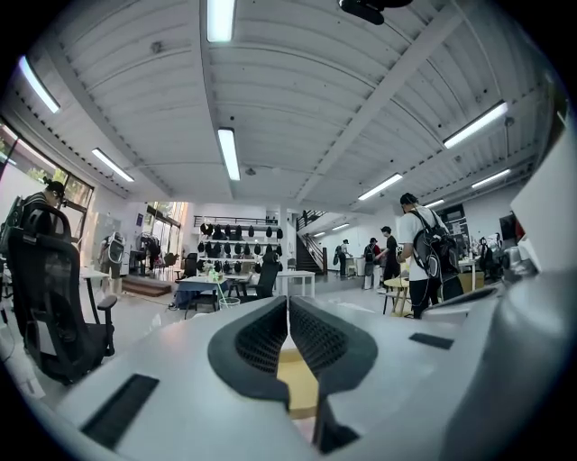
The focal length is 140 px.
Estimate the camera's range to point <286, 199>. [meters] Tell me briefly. The range from the camera to point <286, 199> is 4.233 meters.
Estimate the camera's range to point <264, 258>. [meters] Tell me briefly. The range from the camera to point <264, 258> is 2.127 meters.
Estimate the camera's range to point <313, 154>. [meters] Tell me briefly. The range from the camera to point <313, 154> is 2.352 meters.
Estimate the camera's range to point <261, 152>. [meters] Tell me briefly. The range from the camera to point <261, 152> is 2.282 meters.
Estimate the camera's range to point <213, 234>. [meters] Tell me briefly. The range from the camera to point <213, 234> is 3.014 meters.
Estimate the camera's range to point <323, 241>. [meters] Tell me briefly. The range from the camera to point <323, 241> is 4.972 meters.
